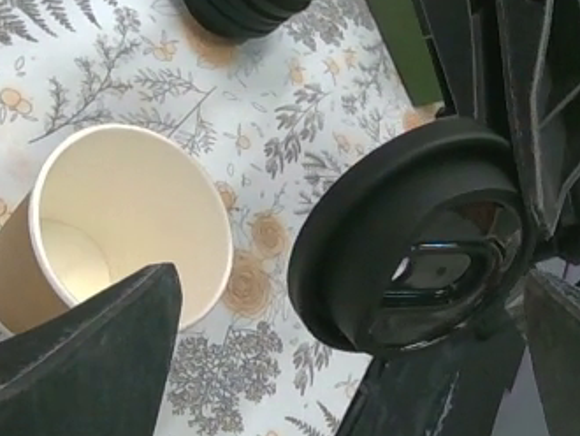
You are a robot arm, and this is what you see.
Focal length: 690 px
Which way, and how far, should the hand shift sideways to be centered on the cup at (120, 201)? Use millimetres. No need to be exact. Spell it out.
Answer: left one hundred ten millimetres
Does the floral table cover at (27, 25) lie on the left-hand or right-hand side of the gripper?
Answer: left
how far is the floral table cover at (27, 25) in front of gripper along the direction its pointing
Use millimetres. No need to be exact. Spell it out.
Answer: two hundred twenty-seven millimetres
